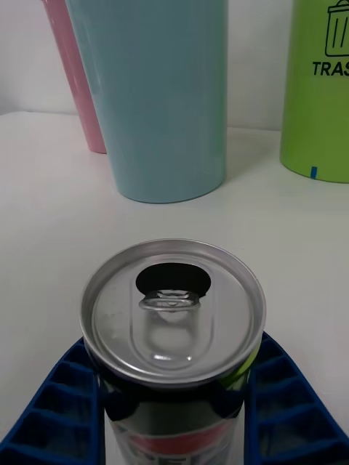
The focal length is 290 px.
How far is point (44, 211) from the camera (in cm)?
35.2
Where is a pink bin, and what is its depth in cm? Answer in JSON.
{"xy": [59, 19], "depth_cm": 38.5}
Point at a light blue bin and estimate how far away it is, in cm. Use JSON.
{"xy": [159, 89], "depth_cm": 26.1}
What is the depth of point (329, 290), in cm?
20.5
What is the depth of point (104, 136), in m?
0.32
